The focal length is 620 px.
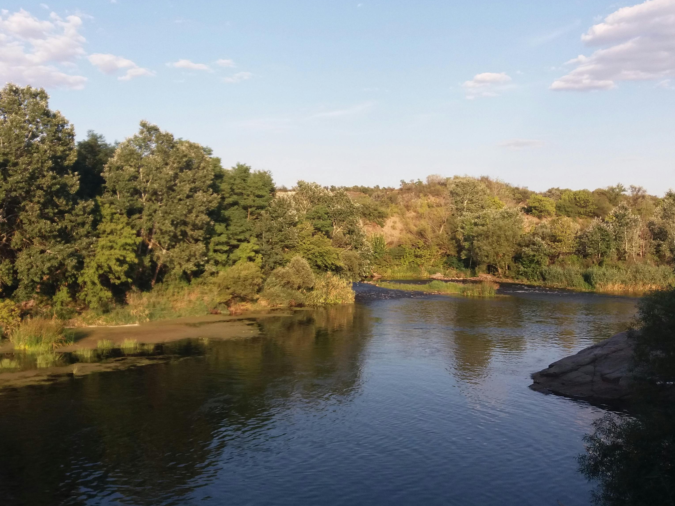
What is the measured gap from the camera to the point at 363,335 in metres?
45.7

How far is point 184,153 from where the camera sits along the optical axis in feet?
168

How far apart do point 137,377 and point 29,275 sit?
11.0 m

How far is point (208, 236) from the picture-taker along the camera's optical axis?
5682 centimetres

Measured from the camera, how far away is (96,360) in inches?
1345

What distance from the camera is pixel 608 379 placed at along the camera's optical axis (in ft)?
96.5

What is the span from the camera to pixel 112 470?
19.5 m

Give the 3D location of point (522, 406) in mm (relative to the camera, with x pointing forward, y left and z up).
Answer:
(28028, -7991, -6645)

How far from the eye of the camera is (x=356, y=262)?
229 ft

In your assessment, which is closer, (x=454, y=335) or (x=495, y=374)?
(x=495, y=374)

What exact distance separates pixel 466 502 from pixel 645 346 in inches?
260

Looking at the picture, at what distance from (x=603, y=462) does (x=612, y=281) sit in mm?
63572

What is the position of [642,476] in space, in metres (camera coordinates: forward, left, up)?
(14.84, -6.89, -5.06)

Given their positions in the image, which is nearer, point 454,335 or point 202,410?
point 202,410

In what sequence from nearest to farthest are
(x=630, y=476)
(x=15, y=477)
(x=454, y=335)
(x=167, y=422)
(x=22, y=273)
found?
(x=630, y=476), (x=15, y=477), (x=167, y=422), (x=22, y=273), (x=454, y=335)

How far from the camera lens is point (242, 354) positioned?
37456mm

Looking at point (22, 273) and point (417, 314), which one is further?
point (417, 314)

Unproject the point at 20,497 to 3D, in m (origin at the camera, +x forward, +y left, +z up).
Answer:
(17.33, 8.94, -6.90)

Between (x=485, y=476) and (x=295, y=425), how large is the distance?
790 centimetres

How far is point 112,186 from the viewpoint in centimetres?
4738

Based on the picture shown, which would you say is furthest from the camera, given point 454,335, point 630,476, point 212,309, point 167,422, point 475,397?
point 212,309

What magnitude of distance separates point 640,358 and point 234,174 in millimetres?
49119

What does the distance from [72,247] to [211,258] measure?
19.0 metres
